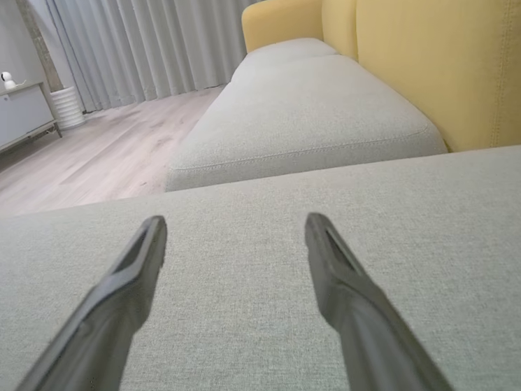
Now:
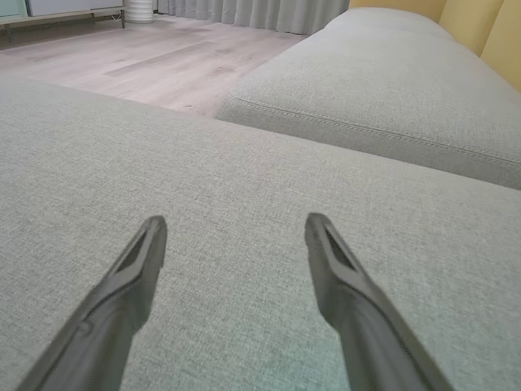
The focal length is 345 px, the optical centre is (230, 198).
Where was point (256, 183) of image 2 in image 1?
[195, 224]
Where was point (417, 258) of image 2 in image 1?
[287, 229]
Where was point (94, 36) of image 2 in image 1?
[37, 154]
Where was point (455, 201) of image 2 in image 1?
[315, 189]
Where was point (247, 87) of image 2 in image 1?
[180, 158]
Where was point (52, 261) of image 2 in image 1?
hidden
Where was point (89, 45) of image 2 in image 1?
[36, 164]
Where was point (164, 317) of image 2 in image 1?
[163, 304]
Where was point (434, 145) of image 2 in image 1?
[322, 149]
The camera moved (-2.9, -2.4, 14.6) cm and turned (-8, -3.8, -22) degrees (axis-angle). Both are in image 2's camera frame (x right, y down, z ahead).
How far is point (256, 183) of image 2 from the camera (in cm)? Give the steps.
Match in image 1: (195, 224)
Lens distortion: small
Corrected for the turn = (195, 224) rotated by (8, 3.8, 22) degrees = (219, 166)
Parallax in x = 219 - 256 = -37 px
Pixels from centre = 219 - 230 = -11 px
Depth = (focal length * move right - pixels from centre * move ahead) / parallax = (345 * (-2.9) - (-11) * 14.6) / (-37) = (-1000.5 - (-160.6)) / (-37) = -839.9 / (-37) = 22.7 cm
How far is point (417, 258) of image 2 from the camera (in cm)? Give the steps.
Match in image 1: (287, 229)
Lens distortion: small
Corrected for the turn = (287, 229) rotated by (8, 3.8, 22) degrees = (303, 206)
Parallax in x = 303 - 417 = -114 px
Pixels from centre = 303 - 230 = 73 px
Depth = (focal length * move right - pixels from centre * move ahead) / parallax = (345 * (-2.9) - 73 * 14.6) / (-114) = (-1000.5 - 1065.8) / (-114) = -2066.3 / (-114) = 18.1 cm
